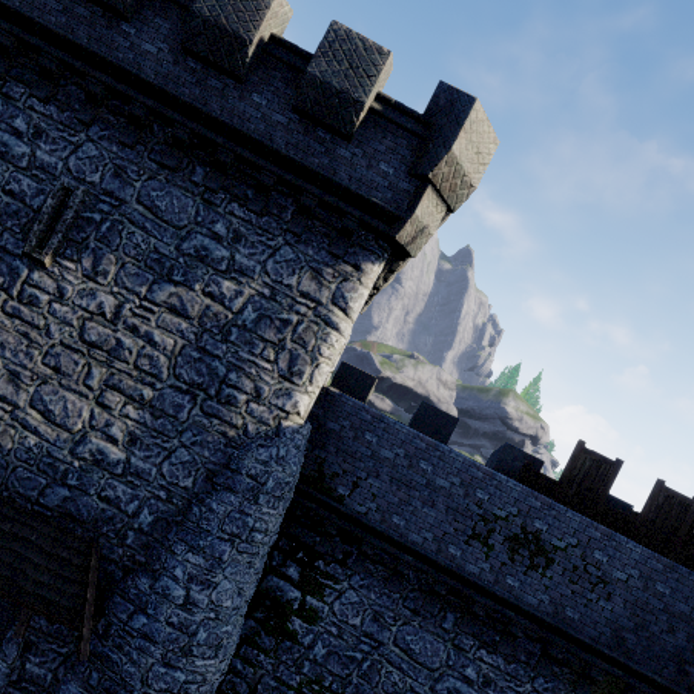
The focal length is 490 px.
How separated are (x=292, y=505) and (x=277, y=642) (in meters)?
3.57

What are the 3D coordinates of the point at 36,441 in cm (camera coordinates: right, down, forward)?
(-667, 203, 1020)

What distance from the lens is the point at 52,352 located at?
10.3 meters

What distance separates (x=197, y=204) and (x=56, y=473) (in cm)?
653

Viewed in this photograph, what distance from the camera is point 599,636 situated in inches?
436

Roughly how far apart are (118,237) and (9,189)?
245 cm

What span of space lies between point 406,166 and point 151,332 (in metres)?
6.48

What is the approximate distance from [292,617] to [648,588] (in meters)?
8.51

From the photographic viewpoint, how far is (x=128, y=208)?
10.7 meters

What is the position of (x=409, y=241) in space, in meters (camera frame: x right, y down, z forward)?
(1.32, -2.24, 10.85)

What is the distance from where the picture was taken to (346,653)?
38.9ft

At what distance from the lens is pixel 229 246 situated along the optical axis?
10797 millimetres

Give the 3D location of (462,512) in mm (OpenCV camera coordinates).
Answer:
(2780, 3998, 11675)

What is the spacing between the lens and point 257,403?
1064cm

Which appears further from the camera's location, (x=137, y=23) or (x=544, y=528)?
(x=544, y=528)

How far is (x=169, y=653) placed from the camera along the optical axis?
9.43 meters

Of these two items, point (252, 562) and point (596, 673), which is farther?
point (596, 673)

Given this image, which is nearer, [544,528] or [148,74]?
[148,74]

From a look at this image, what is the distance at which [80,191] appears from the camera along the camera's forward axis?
10.5m

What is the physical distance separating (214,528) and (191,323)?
14.5 ft

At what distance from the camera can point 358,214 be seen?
10.6 meters
